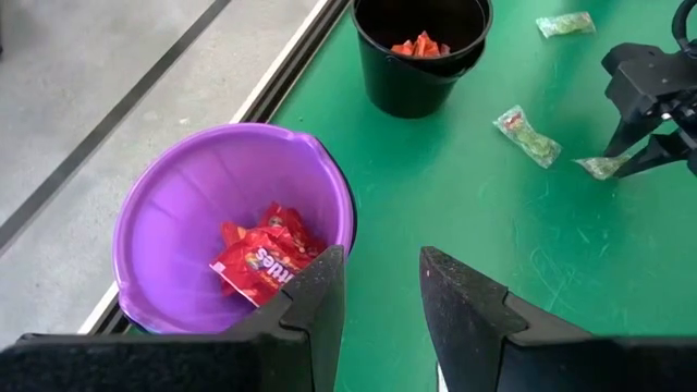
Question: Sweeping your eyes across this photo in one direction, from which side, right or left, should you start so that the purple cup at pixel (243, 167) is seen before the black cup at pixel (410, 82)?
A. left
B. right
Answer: A. left

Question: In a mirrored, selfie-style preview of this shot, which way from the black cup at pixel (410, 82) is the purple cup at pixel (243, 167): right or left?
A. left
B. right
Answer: B. right

